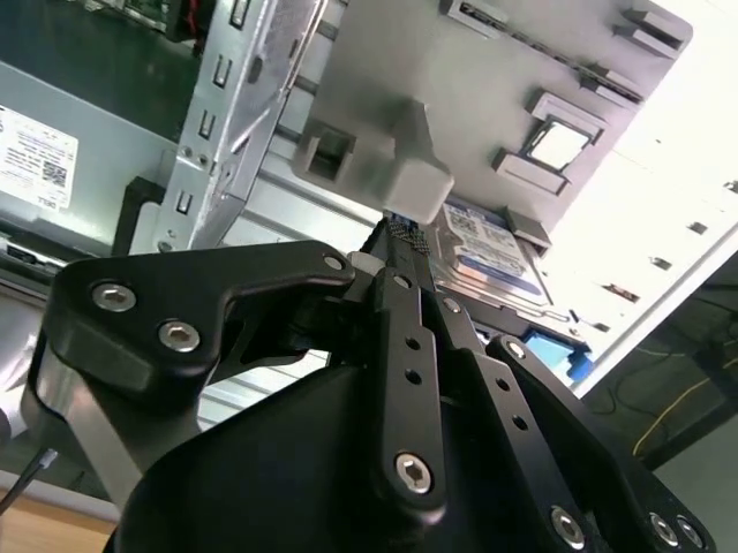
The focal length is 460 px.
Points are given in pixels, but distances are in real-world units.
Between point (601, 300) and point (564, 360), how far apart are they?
0.204m

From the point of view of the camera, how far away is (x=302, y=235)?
1.316 feet

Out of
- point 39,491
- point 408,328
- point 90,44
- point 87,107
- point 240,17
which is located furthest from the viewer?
point 39,491

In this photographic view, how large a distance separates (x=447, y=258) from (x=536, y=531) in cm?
20.5

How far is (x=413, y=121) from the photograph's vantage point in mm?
288

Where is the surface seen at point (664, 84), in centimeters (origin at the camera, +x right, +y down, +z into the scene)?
(21.3, -13.6, 32.4)

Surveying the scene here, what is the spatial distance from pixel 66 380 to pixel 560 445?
0.314 ft

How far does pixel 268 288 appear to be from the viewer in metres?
0.095

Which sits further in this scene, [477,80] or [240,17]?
[477,80]

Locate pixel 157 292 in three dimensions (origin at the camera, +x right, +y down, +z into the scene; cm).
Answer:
(-3.6, 0.3, 7.8)

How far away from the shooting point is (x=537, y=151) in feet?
1.106

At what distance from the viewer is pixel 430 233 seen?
28.1 centimetres

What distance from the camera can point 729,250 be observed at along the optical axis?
1.281ft

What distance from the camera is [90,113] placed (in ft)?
0.635

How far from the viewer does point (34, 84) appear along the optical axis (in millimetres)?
188

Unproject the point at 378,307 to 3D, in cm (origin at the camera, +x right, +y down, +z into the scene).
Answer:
(0.3, 0.7, 10.5)

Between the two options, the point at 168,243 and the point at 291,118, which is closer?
the point at 168,243

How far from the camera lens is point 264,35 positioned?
172 mm

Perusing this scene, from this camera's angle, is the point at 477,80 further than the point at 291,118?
No

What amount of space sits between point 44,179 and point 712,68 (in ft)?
1.371

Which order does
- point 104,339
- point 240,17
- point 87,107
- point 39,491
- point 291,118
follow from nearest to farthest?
point 104,339 < point 240,17 < point 87,107 < point 291,118 < point 39,491

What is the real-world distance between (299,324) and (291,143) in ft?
0.910

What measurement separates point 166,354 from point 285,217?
1.090 feet
